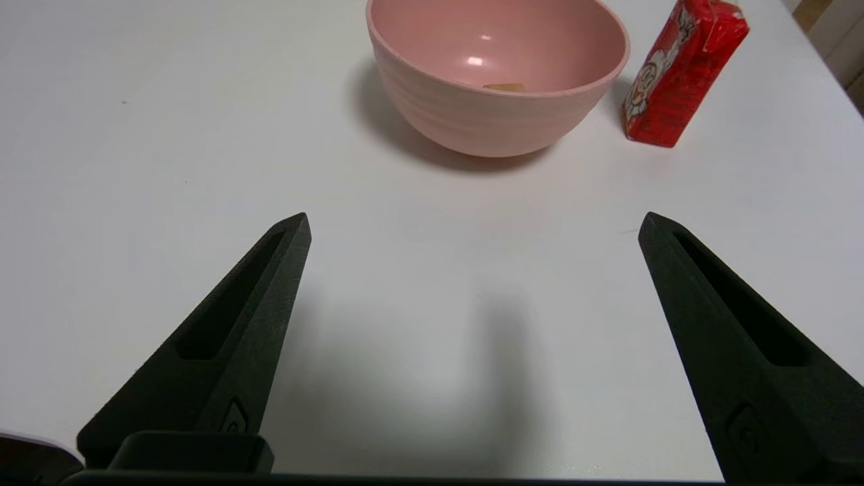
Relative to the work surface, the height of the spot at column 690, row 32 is 7.9 centimeters.
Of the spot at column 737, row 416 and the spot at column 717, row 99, the spot at column 717, row 99 is lower.
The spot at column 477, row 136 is 4.3 centimeters above the work surface.
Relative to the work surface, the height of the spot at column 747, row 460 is 12.0 centimeters.
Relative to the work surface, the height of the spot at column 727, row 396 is 12.1 centimeters.
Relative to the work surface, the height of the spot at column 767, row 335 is 12.8 centimeters.
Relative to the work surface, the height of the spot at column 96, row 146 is 0.0 centimeters.
